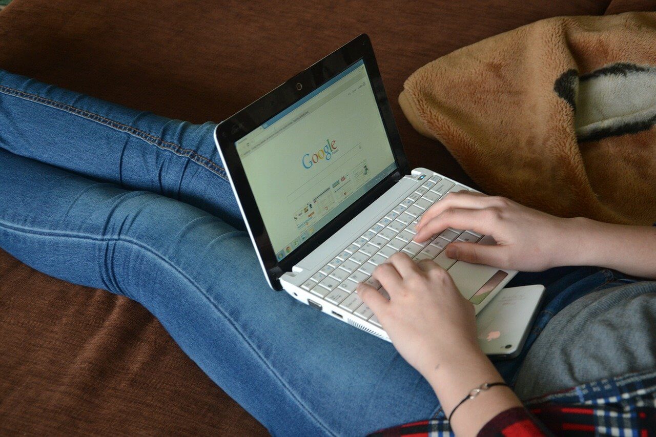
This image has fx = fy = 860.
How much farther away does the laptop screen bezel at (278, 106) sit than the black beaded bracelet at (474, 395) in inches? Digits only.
5.5
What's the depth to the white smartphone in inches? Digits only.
34.4
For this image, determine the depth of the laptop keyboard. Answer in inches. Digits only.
37.3
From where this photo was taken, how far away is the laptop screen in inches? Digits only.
37.3
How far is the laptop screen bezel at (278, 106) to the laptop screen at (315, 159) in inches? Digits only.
3.0
